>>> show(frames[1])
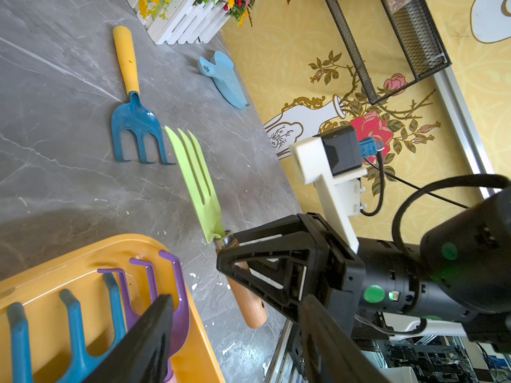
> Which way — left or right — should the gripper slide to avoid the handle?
Right.
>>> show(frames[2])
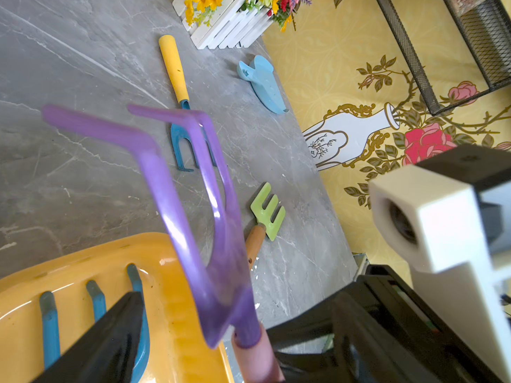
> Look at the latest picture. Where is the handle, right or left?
Left.
